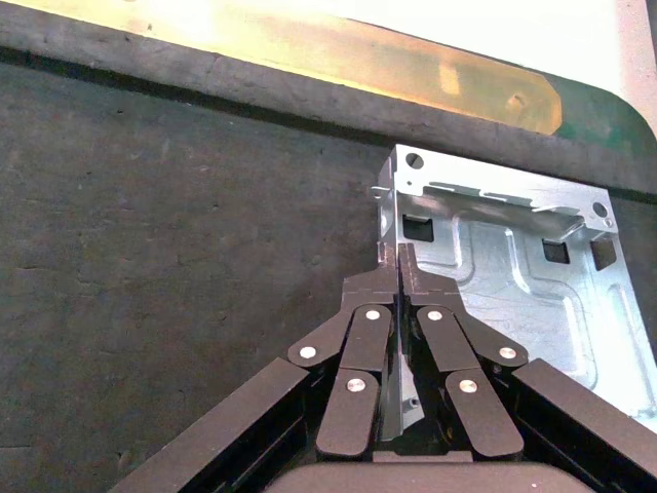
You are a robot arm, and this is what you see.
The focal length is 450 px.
Operator: For the brass-coloured side strip near [339, 62] and the point at [43, 165], how much farther from the camera is the first?
Robot: roughly 1.5 in
Operator: What's the camera's distance to the point at [52, 331]?
Robot: roughly 6.1 in
Operator: Camera-to-point at [373, 117] range?
Robot: roughly 7.8 in
